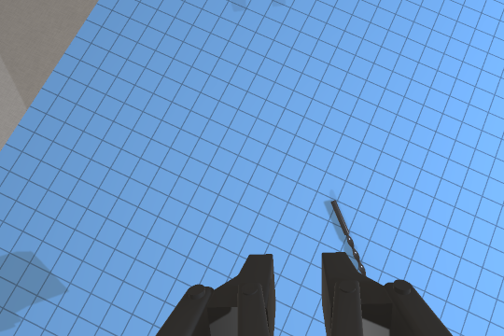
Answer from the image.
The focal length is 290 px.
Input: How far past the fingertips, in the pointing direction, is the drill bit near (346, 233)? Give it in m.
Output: It's 0.078m.
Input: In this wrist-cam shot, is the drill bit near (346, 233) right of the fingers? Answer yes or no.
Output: yes
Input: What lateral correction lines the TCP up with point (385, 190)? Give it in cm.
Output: My estimate is 6.2cm right.
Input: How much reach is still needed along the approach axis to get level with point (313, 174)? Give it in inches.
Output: About 3.8in.
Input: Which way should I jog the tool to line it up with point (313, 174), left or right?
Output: Right, that's it.
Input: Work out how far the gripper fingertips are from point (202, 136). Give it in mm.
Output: About 129mm straight-line.
